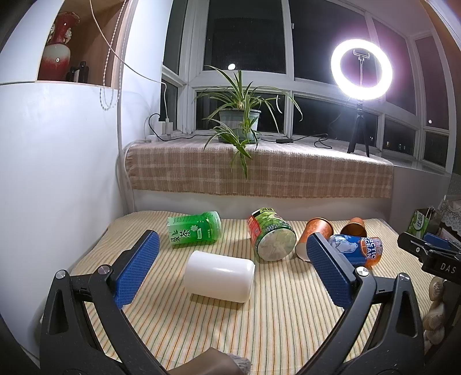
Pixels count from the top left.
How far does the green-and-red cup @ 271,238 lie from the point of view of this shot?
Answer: approximately 30.7 cm
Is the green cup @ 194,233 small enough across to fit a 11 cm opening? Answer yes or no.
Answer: yes
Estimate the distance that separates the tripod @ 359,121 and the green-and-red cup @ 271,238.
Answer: approximately 56.3 cm
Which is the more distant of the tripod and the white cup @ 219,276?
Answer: the tripod
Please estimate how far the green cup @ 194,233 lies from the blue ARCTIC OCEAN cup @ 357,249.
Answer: approximately 34.1 cm
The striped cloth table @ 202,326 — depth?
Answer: approximately 18.9 cm
